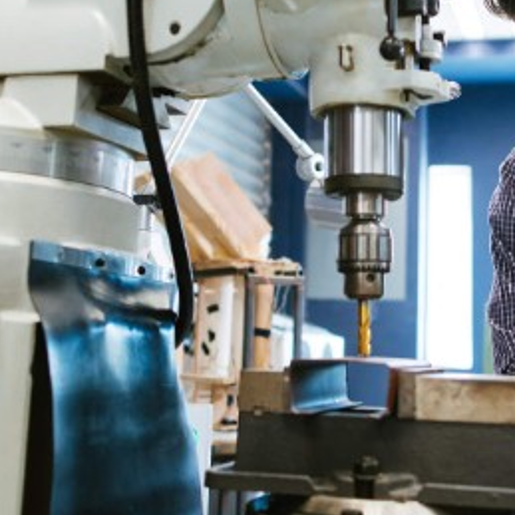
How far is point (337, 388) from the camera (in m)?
0.76
